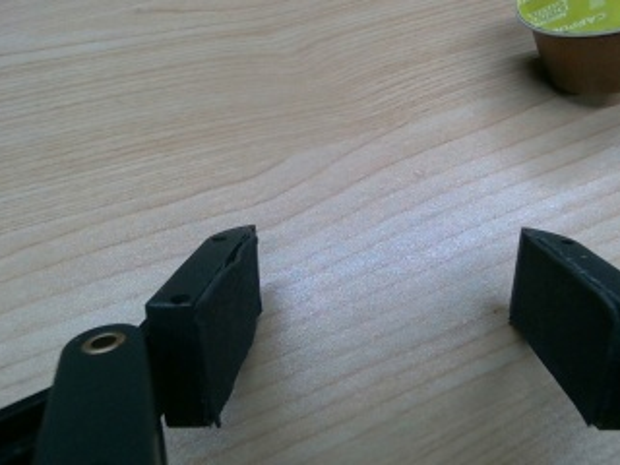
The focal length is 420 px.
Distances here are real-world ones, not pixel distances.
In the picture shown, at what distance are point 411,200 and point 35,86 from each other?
0.139 metres

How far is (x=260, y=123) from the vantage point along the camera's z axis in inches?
5.62

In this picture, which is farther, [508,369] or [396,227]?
[396,227]

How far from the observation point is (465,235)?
0.117 meters

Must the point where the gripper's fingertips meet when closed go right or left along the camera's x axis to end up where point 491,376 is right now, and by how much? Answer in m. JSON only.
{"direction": "right", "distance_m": 0.024}

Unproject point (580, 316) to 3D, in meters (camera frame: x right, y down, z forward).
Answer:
(0.044, 0.014, 0.064)

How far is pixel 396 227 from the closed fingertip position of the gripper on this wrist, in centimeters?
1.3

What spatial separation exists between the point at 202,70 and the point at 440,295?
4.57 inches

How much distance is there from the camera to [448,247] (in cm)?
11.6

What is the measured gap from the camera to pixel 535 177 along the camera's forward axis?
0.409 ft

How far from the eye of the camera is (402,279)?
0.367ft

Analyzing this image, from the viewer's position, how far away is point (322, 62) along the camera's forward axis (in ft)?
0.511

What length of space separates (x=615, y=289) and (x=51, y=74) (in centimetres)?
18.5

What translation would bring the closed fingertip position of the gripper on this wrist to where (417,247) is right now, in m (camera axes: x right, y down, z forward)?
(0.011, -0.003, 0.004)

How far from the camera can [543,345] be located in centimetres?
7.7

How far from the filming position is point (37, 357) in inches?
4.32

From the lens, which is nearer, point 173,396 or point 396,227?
point 173,396

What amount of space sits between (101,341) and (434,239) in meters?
0.085

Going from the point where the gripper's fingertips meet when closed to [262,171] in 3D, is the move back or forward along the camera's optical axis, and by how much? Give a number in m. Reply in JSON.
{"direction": "forward", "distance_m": 0.021}

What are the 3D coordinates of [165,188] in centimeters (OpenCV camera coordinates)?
(-4.3, -1.3, 13.2)

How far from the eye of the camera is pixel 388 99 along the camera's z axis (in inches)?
5.70

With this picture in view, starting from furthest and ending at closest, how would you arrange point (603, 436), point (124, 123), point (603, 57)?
1. point (124, 123)
2. point (603, 57)
3. point (603, 436)

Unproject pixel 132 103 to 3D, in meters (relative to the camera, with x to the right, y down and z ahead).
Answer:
(-0.061, -0.045, 0.151)

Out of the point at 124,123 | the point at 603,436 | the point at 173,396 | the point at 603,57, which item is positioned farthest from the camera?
the point at 124,123

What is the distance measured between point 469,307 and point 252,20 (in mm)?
138

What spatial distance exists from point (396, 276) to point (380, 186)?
0.097 ft

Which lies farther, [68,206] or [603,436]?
[68,206]
